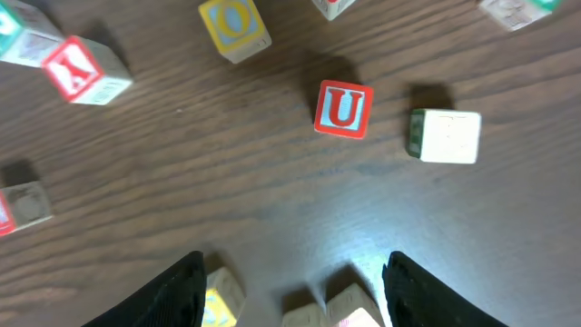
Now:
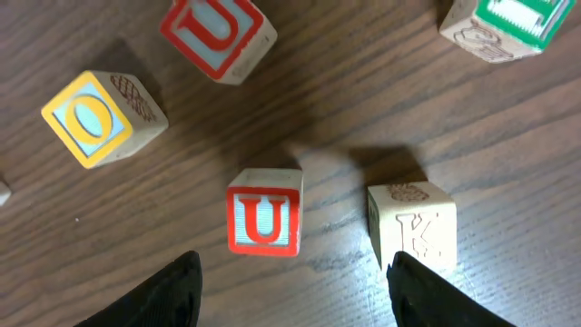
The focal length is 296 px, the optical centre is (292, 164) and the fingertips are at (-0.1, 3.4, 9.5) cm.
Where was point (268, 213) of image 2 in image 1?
[348, 104]
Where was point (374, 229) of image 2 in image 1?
[416, 135]
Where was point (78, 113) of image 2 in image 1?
[227, 11]
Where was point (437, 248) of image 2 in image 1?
[462, 143]
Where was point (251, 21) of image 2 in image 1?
out of view
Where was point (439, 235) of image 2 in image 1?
[465, 134]
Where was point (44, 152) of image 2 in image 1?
[166, 53]
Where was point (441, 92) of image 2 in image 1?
[474, 46]
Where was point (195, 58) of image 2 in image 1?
out of view
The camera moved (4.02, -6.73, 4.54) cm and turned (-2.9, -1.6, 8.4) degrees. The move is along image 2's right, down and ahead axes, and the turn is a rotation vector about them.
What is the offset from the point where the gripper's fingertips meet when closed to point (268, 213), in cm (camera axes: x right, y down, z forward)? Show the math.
Same point in image 1: (348, 104)
Lens distortion: small
Without the rotation = (348, 104) rotated by (2.9, 1.6, -8.4) degrees = (347, 80)
Shift in y = 80 - 213 = -133 px
Pixels from centre = 80 - 164 = -84 px
Depth = (focal length * move down - pixels from centre * move ahead) / shift = (296 * (-6.73) - (-84) * 4.54) / (-133) = (-1992.08 - (-381.36)) / (-133) = -1610.72 / (-133) = 12.1 cm
Right of the camera = (x - centre x) * depth / focal length = (268 - 292) * 12.1 / 296 = -1.0 cm
Down from the camera = (y - centre y) * depth / focal length = (213 - 164) * 12.1 / 296 = 2.0 cm
From the fingertips = (right, down, depth) - fingertips = (-1.0, 2.0, 12.1) - (-0.1, 3.4, 9.5) = (-0.9, -1.4, 2.6) cm
Is that point where the fingertips would close? no
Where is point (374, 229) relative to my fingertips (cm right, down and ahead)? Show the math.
Same point in image 1: (416, 135)
Lens distortion: small
Without the rotation = (416, 135) rotated by (2.9, 1.6, -8.4) degrees = (420, 101)
Shift in y = 101 - 229 = -128 px
Pixels from centre = 101 - 164 = -63 px
Depth = (focal length * move down - pixels from centre * move ahead) / shift = (296 * (-6.73) - (-63) * 4.54) / (-128) = (-1992.08 - (-286.02)) / (-128) = -1706.06 / (-128) = 13.3 cm
Right of the camera = (x - centre x) * depth / focal length = (374 - 292) * 13.3 / 296 = 3.7 cm
Down from the camera = (y - centre y) * depth / focal length = (229 - 164) * 13.3 / 296 = 2.9 cm
From the fingertips = (right, down, depth) - fingertips = (3.7, 2.9, 13.3) - (-0.1, 3.4, 9.5) = (3.8, -0.5, 3.8) cm
Is that point where the fingertips would close? no
